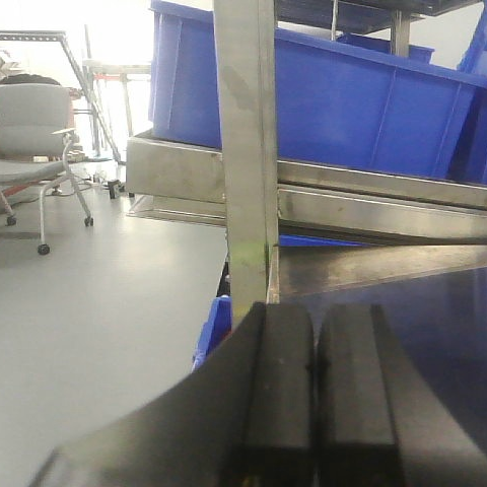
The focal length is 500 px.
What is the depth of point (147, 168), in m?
0.629
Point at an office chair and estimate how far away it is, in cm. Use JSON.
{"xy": [28, 133], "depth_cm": 271.0}
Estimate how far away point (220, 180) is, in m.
0.633
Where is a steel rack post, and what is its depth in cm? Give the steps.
Location: (245, 152)
Edges: (223, 164), (277, 163)
Size in pixels = sqrt((277 - 223)^2 + (164 - 163)^2) = 54 px
Physical size ≈ 6.2 cm
Depth = focal length * physical size / size in pixels = 500 * 6.2 / 54 = 57.4 cm
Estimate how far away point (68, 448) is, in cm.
6.2
